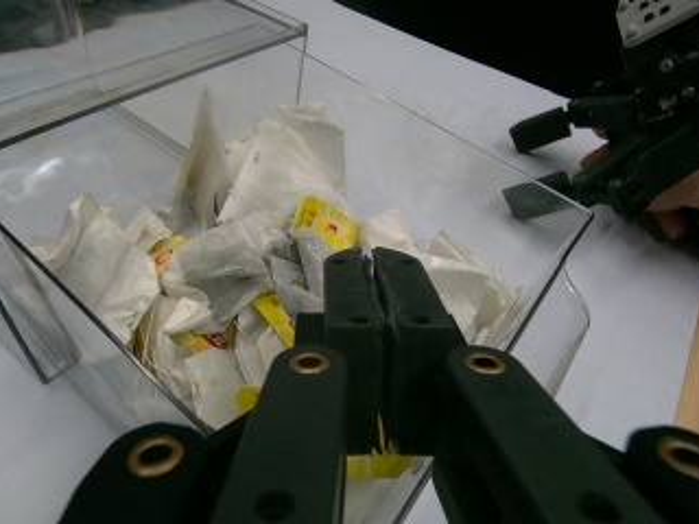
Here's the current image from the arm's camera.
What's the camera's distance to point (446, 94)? 0.431 metres
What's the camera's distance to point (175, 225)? 0.200 metres
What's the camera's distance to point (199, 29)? 0.233 metres
